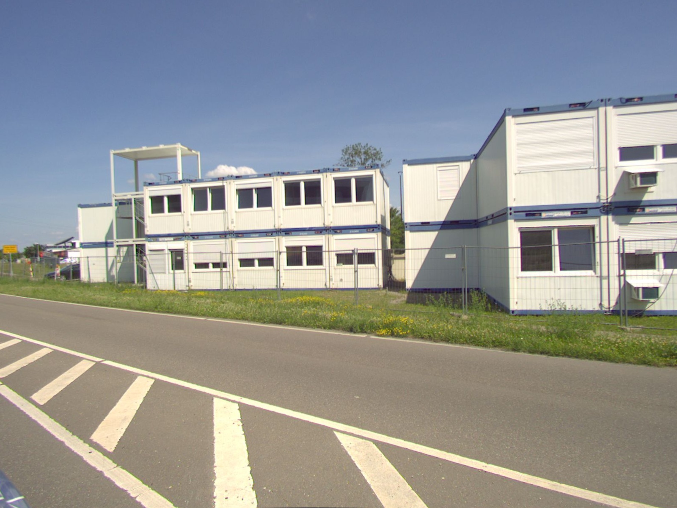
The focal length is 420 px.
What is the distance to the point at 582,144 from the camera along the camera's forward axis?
1159 cm

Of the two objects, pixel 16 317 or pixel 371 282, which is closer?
pixel 16 317

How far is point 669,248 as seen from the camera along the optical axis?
11.3m

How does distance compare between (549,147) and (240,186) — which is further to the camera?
(240,186)

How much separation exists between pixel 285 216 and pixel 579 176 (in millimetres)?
12301

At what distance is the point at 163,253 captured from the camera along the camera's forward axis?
70.0ft

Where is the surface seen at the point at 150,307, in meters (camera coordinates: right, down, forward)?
(-5.59, 1.54, 12.25)

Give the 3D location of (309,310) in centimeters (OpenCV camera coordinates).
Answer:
(-74, 134, 1039)

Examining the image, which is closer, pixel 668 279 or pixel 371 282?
pixel 668 279

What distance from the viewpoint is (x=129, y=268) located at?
28.5 meters

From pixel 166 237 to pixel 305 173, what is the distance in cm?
810

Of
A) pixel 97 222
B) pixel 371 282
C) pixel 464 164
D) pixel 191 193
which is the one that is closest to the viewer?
pixel 464 164

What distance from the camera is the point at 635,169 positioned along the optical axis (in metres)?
11.3

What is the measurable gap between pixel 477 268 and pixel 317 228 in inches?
283

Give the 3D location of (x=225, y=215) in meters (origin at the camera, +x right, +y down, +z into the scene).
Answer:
(-5.60, -1.85, 20.63)

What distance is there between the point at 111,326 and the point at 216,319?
2.38 meters

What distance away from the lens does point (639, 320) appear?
10.9 meters

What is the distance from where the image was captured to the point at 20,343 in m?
7.46

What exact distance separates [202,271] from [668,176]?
59.9ft

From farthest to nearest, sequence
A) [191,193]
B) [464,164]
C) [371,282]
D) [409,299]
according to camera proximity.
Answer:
[191,193] > [371,282] > [464,164] > [409,299]

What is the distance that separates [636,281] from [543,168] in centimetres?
363

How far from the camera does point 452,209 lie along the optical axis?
18079 millimetres

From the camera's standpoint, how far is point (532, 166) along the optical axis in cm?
1184
